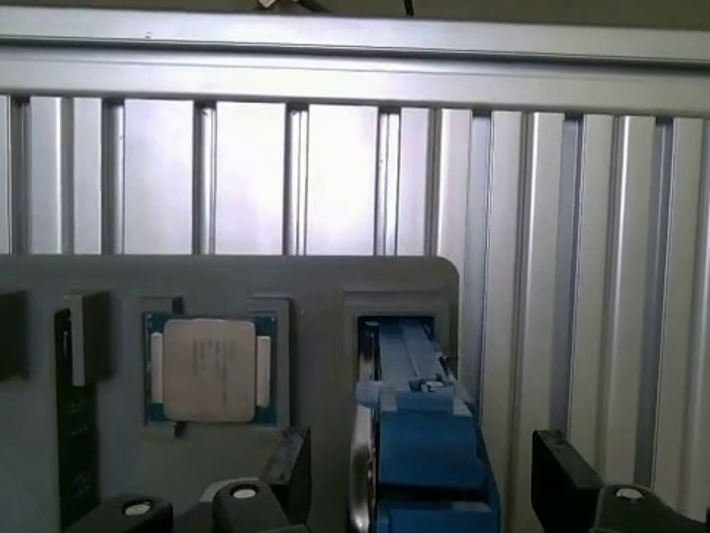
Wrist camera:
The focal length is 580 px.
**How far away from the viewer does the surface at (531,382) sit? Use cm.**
25.0

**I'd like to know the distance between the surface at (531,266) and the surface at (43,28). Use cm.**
22.8

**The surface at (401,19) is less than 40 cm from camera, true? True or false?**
true

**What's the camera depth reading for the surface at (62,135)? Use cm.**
24.8

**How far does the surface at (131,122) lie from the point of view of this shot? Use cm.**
24.6

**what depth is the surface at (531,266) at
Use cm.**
24.8

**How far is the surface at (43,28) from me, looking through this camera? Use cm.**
24.3

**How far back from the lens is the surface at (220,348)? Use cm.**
23.0

